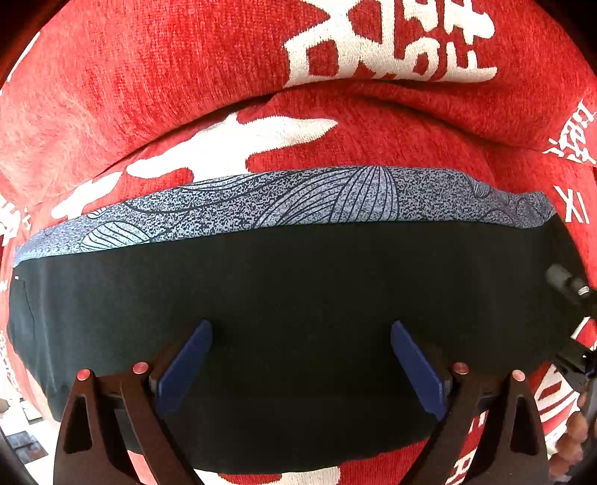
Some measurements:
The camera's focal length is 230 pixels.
the depth at the point at 447,278? Answer in centimeters. -> Looks like 13.0 cm.
Report the depth value at the point at 322,324. Answer in centimeters. -> I'd estimate 12.5 cm.
Guess how far the point at 410,250 is from the lens. Answer in centimeters. -> Looks like 13.6 cm.
Measure the straight-line distance from the point at 289,356 to the point at 397,381. Answer in centimeters. -> About 6.6 cm, straight-line.
Out of the point at 397,381 and the point at 474,271, which one is the farther away? -> It would be the point at 474,271.
